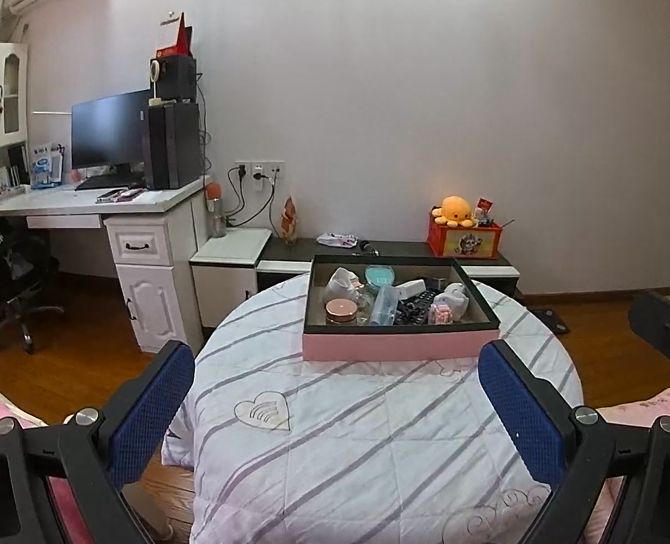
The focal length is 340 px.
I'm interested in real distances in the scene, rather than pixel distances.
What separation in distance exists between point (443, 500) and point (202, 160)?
5.490ft

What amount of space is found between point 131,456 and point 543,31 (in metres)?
2.12

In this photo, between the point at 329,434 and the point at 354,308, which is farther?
the point at 354,308

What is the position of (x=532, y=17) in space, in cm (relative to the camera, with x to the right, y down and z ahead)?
(106.5, -132.0, 121.4)

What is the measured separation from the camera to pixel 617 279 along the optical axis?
185.3 centimetres

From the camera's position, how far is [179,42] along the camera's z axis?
1113 millimetres

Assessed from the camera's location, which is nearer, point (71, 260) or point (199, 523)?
point (199, 523)

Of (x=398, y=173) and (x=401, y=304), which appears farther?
(x=398, y=173)

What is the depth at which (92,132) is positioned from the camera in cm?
135.0

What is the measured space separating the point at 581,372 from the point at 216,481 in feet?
5.57

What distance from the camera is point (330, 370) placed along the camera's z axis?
0.45 m

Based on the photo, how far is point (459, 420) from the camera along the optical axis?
362 millimetres

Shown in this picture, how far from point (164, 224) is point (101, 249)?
3.475 ft

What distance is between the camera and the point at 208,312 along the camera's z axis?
152.0 cm

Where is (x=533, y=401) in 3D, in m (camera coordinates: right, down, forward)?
(0.052, 0.035, 0.075)

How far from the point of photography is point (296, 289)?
643 mm

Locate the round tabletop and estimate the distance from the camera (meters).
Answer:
(374, 445), 0.335 meters

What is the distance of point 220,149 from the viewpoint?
61.36 inches
